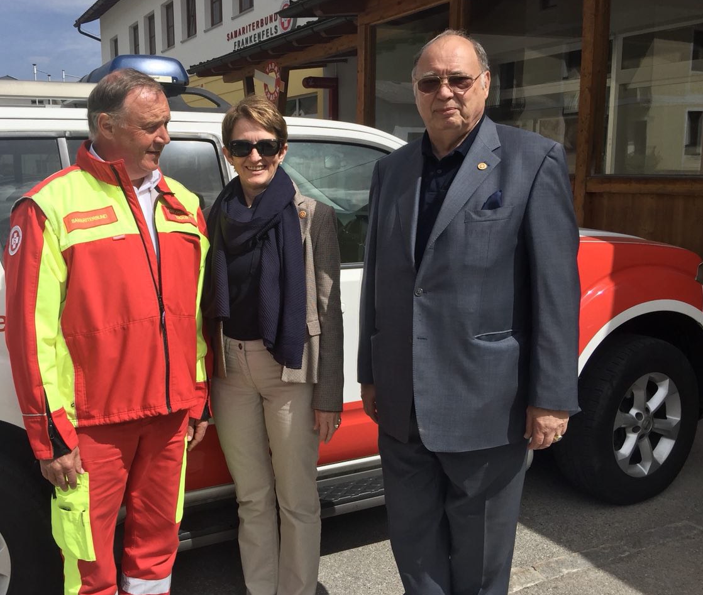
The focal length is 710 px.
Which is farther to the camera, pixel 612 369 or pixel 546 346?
pixel 612 369

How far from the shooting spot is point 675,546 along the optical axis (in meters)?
3.13

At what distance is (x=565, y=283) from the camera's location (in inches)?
76.4

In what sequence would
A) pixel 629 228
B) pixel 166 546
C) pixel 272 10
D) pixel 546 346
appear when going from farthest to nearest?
pixel 272 10 → pixel 629 228 → pixel 166 546 → pixel 546 346

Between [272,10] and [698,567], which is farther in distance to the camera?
[272,10]

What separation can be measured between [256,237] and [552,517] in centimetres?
213

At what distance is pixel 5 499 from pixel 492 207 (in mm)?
1702

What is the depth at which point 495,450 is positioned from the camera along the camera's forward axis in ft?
6.87

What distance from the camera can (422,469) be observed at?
2181mm

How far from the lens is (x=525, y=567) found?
298 centimetres

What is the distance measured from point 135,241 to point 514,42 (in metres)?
8.40

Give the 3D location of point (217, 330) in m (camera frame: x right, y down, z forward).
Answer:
(-0.43, 0.11, 2.30)

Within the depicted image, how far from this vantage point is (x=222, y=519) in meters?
2.63

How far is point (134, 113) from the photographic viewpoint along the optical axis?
1.99m

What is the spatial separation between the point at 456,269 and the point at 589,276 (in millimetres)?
1531

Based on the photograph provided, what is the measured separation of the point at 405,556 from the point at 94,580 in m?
0.94

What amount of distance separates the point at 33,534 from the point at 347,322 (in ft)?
4.34

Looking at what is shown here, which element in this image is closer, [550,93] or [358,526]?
[358,526]

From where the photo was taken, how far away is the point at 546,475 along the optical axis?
3879 millimetres

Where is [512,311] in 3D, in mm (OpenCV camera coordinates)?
(446, 40, 1994)

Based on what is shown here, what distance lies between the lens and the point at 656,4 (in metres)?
7.00

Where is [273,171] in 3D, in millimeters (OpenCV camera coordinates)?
(-250, -404, 2271)

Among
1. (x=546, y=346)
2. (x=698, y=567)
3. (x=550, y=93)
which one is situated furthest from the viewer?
(x=550, y=93)
